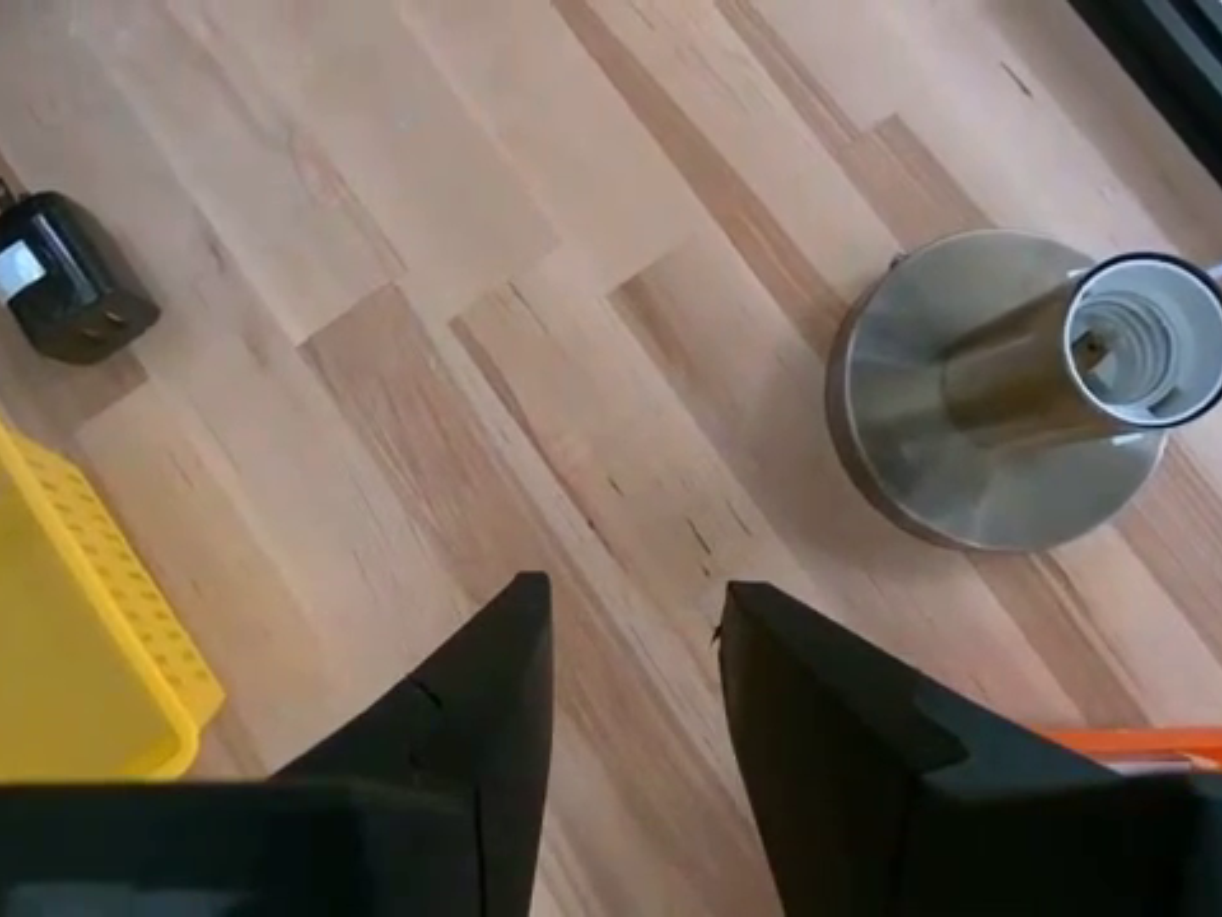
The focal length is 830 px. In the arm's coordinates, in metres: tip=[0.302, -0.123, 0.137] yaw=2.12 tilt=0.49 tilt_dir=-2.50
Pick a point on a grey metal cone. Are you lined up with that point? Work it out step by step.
Grey metal cone: pixel (1011, 383)
Where the gripper would land: (623, 584)
Gap right in the image: about 0.101 m
Gap up in the image: about 0.053 m
Image right, in the arm's axes = (cos(yaw), sin(yaw)) = (cos(2.12), sin(2.12)) = (-0.522, 0.853)
Image up, in the arm's axes = (-sin(yaw), cos(yaw)) = (-0.853, -0.522)
Move = gap right * image right + gap up * image up = 0.101 * (-0.522, 0.853) + 0.053 * (-0.853, -0.522) = (-0.098, 0.058) m
New position = tip + move = (0.302, -0.123) + (-0.098, 0.058) = (0.204, -0.065) m
Length of the move = sqrt((-0.098)^2 + 0.058^2) = 0.114 m
Lined up (within 0.02 m)? 0.114 >= 0.02, so no
